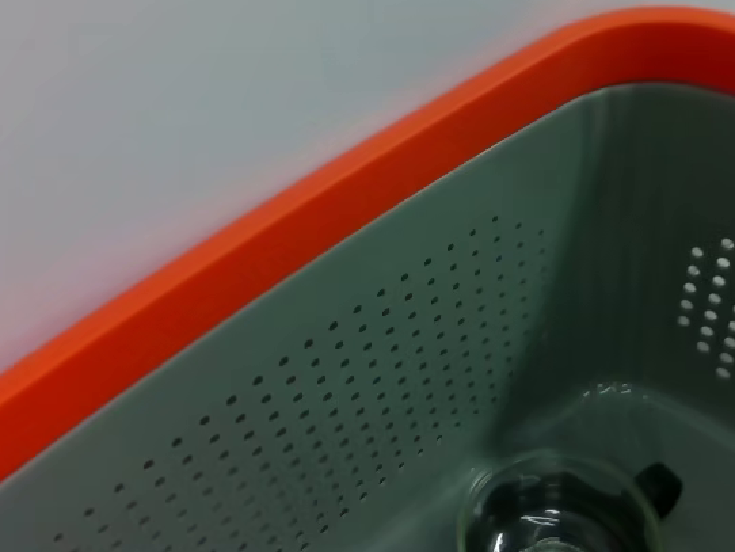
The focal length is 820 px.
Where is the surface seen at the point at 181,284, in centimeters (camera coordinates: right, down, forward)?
(-4.9, 0.2, 21.6)

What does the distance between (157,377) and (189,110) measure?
0.073 m

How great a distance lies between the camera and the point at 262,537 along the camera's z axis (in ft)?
0.984

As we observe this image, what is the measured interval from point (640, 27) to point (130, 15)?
0.160 metres

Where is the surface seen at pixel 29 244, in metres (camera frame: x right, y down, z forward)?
(-0.081, -0.008, 0.201)

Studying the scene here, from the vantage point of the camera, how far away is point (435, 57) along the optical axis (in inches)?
9.67

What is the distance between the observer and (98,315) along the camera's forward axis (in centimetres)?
21.3

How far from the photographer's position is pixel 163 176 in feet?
0.696

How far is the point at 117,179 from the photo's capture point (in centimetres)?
20.5

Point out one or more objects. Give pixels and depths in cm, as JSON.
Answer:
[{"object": "teacup", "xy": [559, 533], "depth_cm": 33.8}]

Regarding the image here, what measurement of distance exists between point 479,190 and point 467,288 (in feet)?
0.137

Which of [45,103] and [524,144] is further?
[524,144]

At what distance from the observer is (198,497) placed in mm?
264

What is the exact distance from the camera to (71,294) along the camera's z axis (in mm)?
214

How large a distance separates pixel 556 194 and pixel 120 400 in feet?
0.547

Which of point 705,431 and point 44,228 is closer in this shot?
point 44,228

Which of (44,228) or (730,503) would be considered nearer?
(44,228)

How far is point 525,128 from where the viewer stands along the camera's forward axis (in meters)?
0.269
